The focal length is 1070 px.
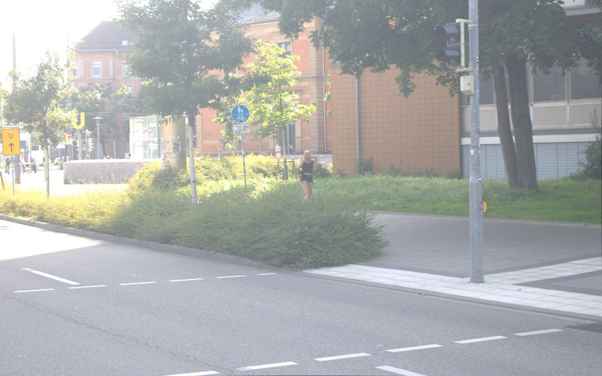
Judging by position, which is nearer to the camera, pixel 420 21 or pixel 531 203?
pixel 531 203

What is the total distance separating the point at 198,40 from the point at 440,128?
21419 mm

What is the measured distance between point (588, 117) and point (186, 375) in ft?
99.9

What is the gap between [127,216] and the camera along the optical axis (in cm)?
2203

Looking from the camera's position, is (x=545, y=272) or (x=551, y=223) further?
(x=551, y=223)

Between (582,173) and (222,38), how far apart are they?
17304mm

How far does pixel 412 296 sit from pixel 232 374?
5.13 m

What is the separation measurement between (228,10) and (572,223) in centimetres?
748

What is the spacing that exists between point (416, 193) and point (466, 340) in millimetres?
18820

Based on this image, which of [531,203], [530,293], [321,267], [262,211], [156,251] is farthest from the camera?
[531,203]

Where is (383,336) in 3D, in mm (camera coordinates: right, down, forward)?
(772, 1380, 9824)

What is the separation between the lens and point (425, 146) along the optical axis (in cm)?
4084

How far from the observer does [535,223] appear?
2039cm

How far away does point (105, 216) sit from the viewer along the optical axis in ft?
77.9

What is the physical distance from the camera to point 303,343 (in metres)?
9.41

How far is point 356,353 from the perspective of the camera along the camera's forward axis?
890 cm

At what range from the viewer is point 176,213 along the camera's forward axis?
842 inches

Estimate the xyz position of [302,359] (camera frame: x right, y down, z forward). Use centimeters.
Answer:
(2, 138, 851)

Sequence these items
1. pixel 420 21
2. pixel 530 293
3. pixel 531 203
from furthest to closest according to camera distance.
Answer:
pixel 420 21 > pixel 531 203 > pixel 530 293

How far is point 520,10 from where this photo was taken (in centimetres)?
2068

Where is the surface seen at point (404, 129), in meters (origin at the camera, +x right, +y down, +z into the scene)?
(4.10, -2.10, 41.56)

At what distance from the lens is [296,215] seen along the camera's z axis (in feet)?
53.9
